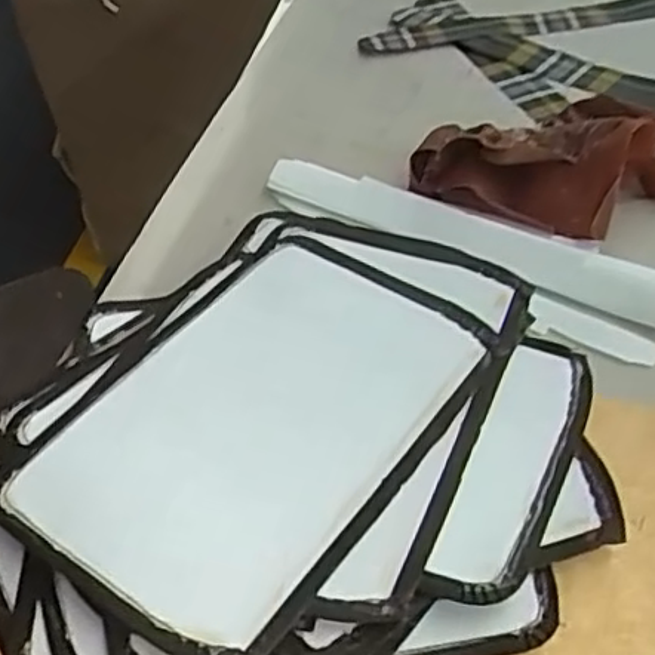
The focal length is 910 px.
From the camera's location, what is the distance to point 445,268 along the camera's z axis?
0.493 m

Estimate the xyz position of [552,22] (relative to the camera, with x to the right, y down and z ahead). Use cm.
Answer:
(17.0, -23.1, 68.4)

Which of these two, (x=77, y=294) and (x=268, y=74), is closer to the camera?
(x=268, y=74)

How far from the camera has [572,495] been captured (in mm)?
401

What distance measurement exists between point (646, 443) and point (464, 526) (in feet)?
0.360

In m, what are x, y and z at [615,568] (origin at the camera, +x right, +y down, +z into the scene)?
(0.123, 0.103, 0.387)

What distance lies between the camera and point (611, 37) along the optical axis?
2.318 feet

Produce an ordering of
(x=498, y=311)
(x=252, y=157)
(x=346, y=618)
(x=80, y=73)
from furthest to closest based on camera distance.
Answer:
(x=80, y=73) > (x=252, y=157) > (x=498, y=311) > (x=346, y=618)

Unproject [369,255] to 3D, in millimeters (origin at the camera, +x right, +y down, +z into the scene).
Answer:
(24, -40, 504)

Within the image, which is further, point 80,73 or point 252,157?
point 80,73

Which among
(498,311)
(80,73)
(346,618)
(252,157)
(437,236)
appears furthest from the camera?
(80,73)

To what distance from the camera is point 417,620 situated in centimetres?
36.3

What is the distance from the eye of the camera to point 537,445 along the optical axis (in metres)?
0.408

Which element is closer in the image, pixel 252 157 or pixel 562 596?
pixel 562 596

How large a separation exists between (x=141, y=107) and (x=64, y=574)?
3.163 ft

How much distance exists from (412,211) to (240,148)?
188mm

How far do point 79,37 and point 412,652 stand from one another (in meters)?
1.117

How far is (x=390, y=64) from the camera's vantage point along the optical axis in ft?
2.283

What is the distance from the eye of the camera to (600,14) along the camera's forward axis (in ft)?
2.262

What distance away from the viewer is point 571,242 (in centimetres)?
51.8

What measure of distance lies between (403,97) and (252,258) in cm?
21.2

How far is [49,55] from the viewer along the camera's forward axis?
4.330 ft

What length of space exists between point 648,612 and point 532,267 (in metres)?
0.188
